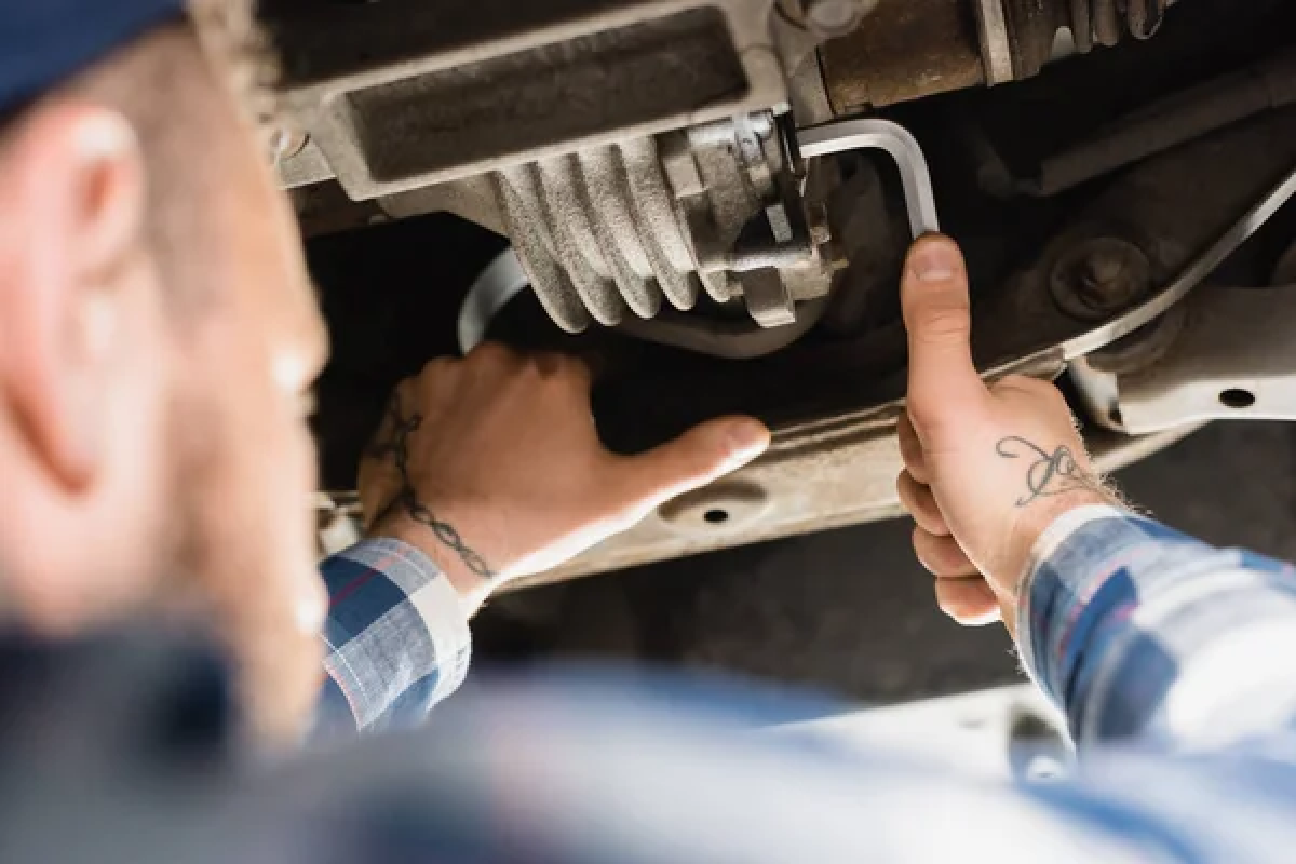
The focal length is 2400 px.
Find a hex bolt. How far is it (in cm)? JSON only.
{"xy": [1100, 277], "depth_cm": 111.9}
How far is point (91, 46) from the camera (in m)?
0.795
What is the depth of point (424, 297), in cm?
128.0
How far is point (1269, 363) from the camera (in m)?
1.108
